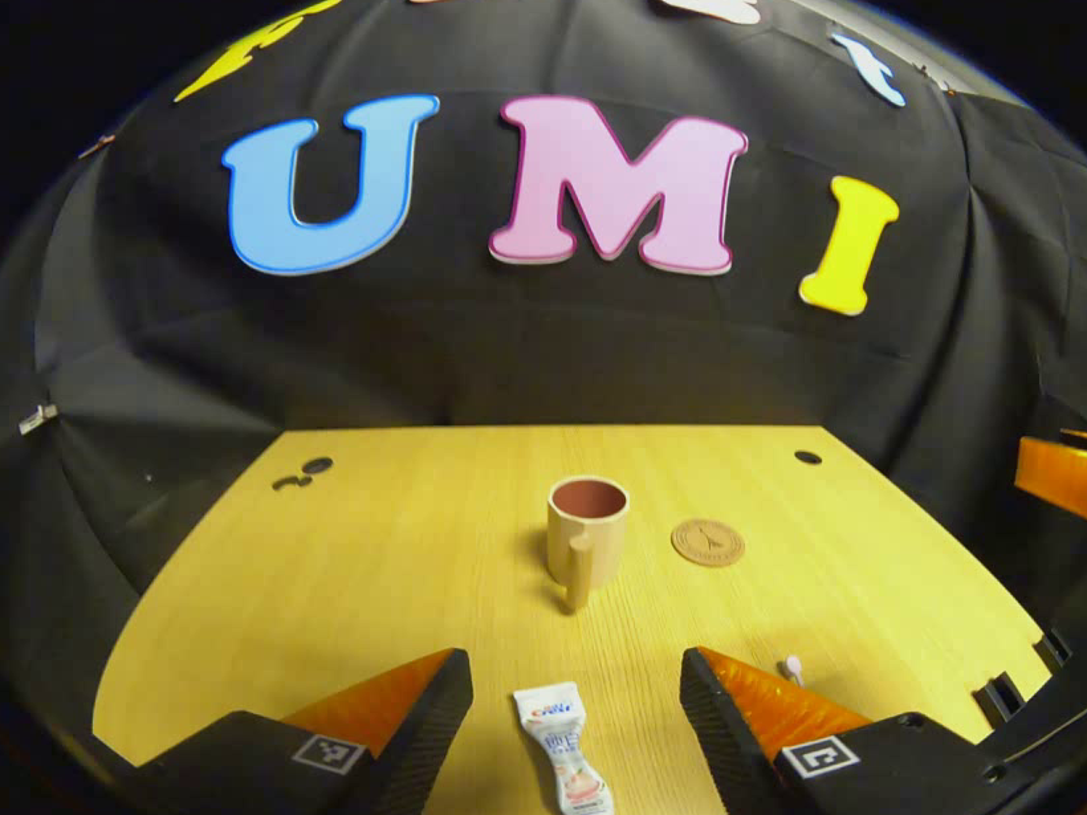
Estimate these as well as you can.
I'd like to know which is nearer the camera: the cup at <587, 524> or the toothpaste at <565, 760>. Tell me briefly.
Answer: The toothpaste, it seems.
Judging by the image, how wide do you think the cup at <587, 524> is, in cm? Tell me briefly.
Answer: 6.9 cm or so.
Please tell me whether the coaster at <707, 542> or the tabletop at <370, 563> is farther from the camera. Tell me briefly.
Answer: The coaster, by depth.
